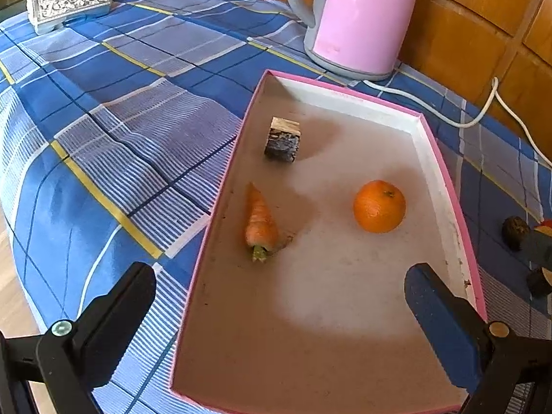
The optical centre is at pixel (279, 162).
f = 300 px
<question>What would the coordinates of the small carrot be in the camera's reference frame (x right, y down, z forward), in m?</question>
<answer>-0.010, 0.035, 0.178</answer>
